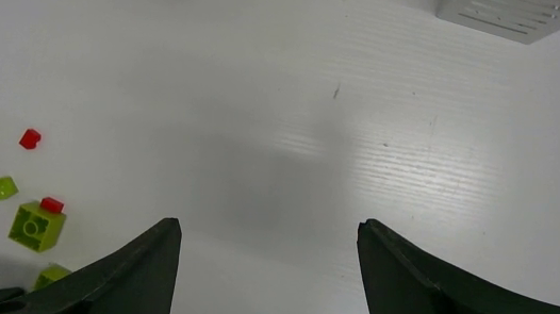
If y counts upward from the bottom of the image, does min(y of the tiny red plastic lego brick at 30,138, y of the green brick at 37,227) equal the y of the tiny red plastic lego brick at 30,138? no
If I flick the green brick at 37,227 sideways toward whichever left-or-right border of the image is closest, does it go right or left? left
Suppose two copies of the green brick at 37,227 slid sideways at the same speed in opposite directions. Which way, left or right, is the one that exits the photo last going? right
